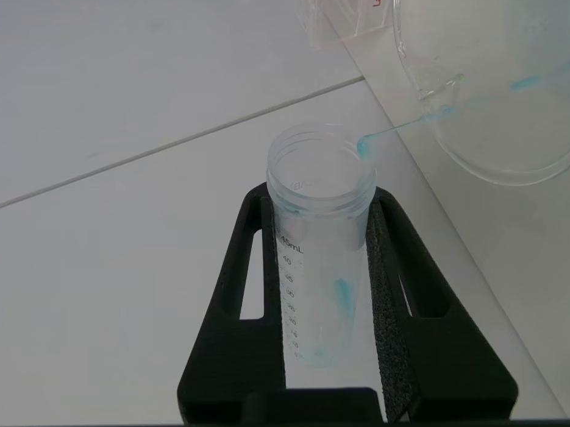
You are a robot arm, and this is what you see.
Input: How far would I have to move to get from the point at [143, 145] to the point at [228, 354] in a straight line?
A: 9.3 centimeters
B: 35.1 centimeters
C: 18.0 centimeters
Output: B
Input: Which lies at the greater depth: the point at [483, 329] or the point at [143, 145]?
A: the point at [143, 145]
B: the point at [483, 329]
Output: A
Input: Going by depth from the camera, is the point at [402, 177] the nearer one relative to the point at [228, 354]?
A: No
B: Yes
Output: A
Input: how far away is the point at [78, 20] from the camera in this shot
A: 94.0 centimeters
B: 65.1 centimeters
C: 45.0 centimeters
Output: C
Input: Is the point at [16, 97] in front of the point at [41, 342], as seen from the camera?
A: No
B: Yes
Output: A
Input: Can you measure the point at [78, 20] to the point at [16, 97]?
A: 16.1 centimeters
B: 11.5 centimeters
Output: B
